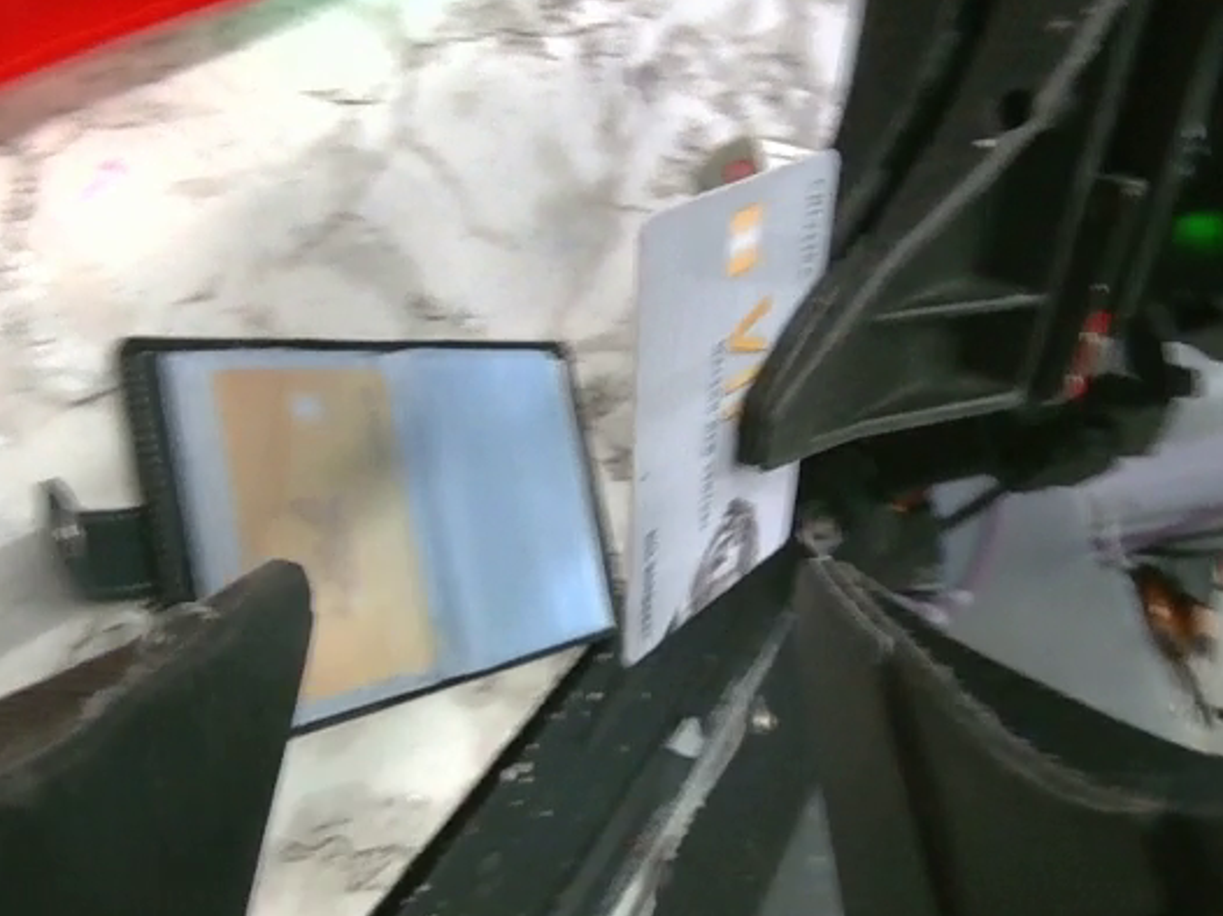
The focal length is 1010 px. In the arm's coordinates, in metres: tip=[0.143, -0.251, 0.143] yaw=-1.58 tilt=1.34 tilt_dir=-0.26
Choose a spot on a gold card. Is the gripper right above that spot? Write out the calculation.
Gold card: pixel (303, 419)
Where the gripper would land: (159, 673)
Offset right in the image ~ 0.023 m
Offset up in the image ~ 0.067 m
Image right, in the arm's axes = (cos(yaw), sin(yaw)) = (cos(-1.58), sin(-1.58)) = (-0.009, -1.000)
Image up, in the arm's axes = (-sin(yaw), cos(yaw)) = (1.000, -0.009)
Move = offset right * image right + offset up * image up = 0.023 * (-0.009, -1.000) + 0.067 * (1.000, -0.009) = (0.067, -0.024) m
Target = tip + move = (0.143, -0.251) + (0.067, -0.024) = (0.210, -0.275) m
Length of the move = sqrt(0.067**2 + (-0.024)**2) = 0.071 m
Lined up (within 0.02 m)? 0.071 >= 0.02, so no
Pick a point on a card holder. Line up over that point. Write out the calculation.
Card holder: pixel (373, 461)
Where the gripper would land: (159, 673)
Offset right in the image ~ 0.046 m
Offset up in the image ~ 0.061 m
Image right, in the arm's axes = (cos(yaw), sin(yaw)) = (cos(-1.58), sin(-1.58)) = (-0.009, -1.000)
Image up, in the arm's axes = (-sin(yaw), cos(yaw)) = (1.000, -0.009)
Move = offset right * image right + offset up * image up = 0.046 * (-0.009, -1.000) + 0.061 * (1.000, -0.009) = (0.061, -0.047) m
Target = tip + move = (0.143, -0.251) + (0.061, -0.047) = (0.204, -0.298) m
Length of the move = sqrt(0.061**2 + (-0.047)**2) = 0.077 m
Lined up before the move (within 0.02 m)? 0.077 >= 0.02, so no
